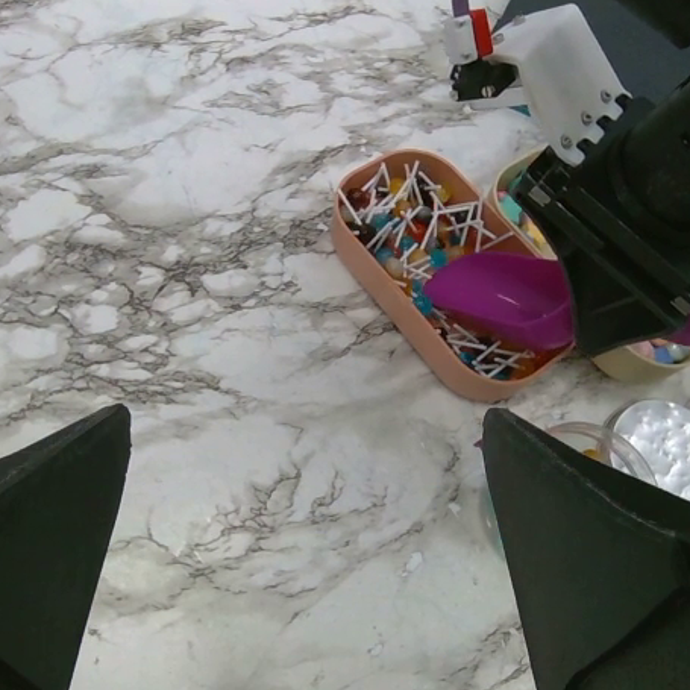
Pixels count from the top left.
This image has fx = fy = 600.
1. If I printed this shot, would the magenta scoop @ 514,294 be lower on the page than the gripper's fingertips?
No.
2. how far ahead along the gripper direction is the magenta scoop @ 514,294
Approximately 7.5 in.
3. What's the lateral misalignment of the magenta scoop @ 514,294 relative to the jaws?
4.9 in right.
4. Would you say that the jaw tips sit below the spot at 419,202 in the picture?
Yes.
